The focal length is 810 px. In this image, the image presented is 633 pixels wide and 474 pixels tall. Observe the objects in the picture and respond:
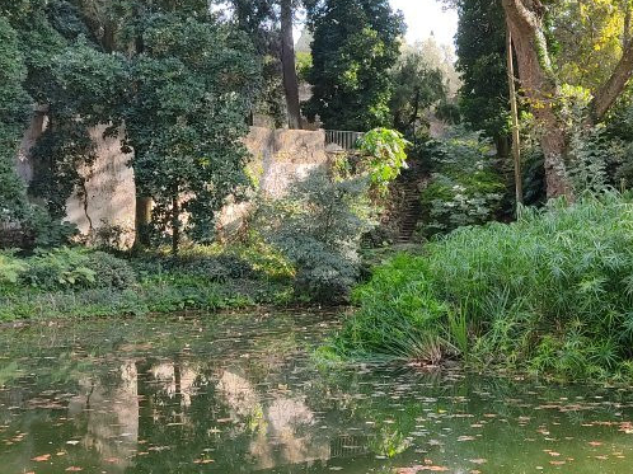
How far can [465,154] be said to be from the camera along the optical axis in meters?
20.3

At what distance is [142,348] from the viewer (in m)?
11.5

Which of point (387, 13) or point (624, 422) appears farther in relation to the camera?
point (387, 13)

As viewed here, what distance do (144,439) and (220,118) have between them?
502 inches

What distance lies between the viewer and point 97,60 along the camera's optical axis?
17.7 metres

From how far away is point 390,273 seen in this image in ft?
35.7

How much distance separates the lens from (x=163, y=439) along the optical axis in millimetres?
6245

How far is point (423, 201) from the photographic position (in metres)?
21.0

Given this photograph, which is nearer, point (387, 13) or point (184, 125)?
point (184, 125)

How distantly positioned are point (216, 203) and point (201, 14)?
4.52 metres

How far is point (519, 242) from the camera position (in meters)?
9.19

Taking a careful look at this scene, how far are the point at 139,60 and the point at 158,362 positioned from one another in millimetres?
9805

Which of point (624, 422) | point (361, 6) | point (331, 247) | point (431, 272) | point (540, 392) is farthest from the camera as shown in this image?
point (361, 6)

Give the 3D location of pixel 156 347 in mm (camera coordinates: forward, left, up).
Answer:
(11577, 2251, -1565)

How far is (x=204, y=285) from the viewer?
1750cm

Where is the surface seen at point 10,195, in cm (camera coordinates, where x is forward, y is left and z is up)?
(1682, 624, 86)

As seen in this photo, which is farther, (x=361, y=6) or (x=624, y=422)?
(x=361, y=6)

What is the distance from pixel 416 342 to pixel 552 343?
169 cm

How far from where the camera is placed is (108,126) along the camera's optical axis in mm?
19917

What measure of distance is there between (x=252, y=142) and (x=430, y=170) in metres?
5.49

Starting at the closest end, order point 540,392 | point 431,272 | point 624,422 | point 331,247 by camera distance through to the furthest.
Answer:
point 624,422 < point 540,392 < point 431,272 < point 331,247

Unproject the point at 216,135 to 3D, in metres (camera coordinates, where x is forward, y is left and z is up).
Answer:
(18.27, 2.22, 2.27)

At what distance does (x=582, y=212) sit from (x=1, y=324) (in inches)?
393
